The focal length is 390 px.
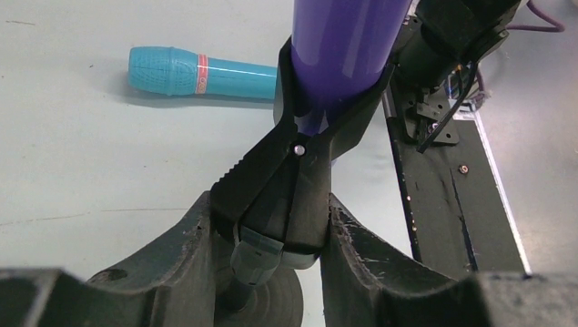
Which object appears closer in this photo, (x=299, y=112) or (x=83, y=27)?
(x=299, y=112)

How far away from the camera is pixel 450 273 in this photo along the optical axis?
0.382 meters

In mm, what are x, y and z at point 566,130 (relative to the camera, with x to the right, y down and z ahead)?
(372, -44, 529)

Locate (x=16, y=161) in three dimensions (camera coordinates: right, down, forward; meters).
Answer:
(-0.225, -0.001, 0.315)

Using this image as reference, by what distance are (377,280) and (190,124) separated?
0.331 meters

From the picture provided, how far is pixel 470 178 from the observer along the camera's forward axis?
440mm

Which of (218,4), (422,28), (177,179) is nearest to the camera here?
(177,179)

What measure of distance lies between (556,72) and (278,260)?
2.077ft

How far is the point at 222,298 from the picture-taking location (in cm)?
29.9

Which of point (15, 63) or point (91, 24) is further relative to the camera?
point (91, 24)

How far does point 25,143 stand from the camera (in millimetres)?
323

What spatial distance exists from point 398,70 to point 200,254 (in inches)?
16.77

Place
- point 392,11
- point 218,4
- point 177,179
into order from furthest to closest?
1. point 218,4
2. point 177,179
3. point 392,11

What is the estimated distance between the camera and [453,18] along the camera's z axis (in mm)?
372

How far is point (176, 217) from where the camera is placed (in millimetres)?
333

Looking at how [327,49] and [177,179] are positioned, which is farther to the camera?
[177,179]

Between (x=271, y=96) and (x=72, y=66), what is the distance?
0.195 metres

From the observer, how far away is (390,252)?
9.0cm

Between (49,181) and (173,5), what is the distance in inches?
9.33

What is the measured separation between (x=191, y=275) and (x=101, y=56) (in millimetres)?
364

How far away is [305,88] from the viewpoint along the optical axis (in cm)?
13.2

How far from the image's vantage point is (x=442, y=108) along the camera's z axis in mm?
467

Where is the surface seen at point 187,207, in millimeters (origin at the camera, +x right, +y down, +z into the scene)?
(-89, 38, 340)
